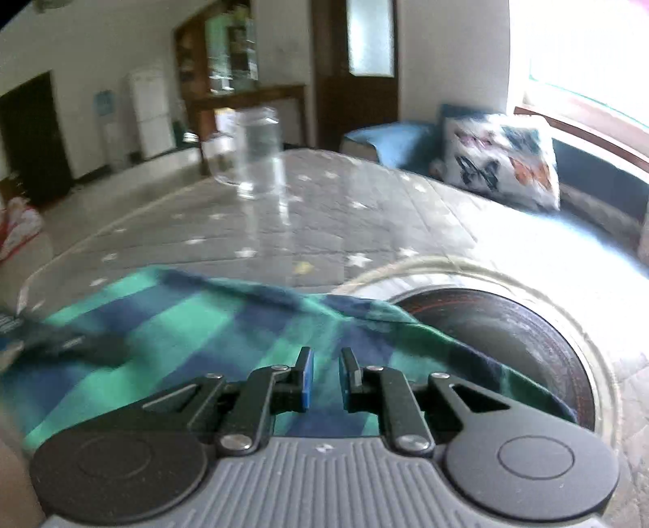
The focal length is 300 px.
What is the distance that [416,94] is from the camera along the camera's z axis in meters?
1.72

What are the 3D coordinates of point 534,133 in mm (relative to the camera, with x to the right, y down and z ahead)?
(1049, -741, 1104)

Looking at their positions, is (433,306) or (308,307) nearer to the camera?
(308,307)

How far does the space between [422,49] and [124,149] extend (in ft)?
13.94

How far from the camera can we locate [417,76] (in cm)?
163.6

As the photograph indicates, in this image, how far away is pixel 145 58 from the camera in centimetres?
302.4

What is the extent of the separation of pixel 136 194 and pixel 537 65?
12.944ft

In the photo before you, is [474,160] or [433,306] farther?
[474,160]

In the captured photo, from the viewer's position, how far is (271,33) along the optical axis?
2.16 m

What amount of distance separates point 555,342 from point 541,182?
131.6 centimetres

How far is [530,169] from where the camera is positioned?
1.13 m

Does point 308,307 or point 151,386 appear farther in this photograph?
point 308,307

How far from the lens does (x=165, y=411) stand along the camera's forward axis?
0.230ft

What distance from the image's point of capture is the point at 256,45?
2373 mm

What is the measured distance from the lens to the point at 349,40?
6.660 ft

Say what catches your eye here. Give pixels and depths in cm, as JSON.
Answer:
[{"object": "cloth", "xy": [170, 325], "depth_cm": 20.6}]

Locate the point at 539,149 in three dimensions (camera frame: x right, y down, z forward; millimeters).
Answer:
(1055, -652, 1100)

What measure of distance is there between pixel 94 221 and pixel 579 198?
3.79m
